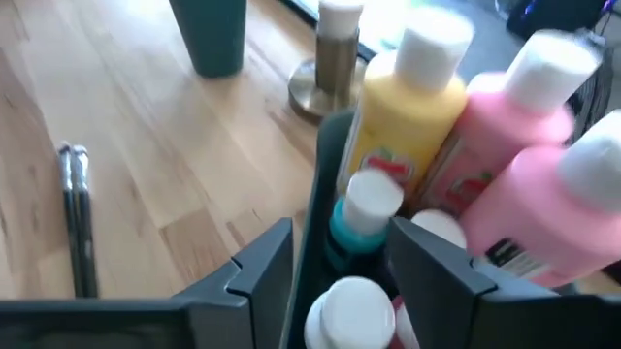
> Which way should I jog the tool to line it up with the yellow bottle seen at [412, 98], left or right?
Right
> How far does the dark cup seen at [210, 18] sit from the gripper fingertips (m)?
0.261 m
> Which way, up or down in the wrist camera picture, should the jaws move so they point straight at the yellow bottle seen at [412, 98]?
Up
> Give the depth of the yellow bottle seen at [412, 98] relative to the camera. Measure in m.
0.137 m
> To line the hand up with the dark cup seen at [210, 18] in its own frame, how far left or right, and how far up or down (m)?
Left 0.109 m, then up 0.089 m
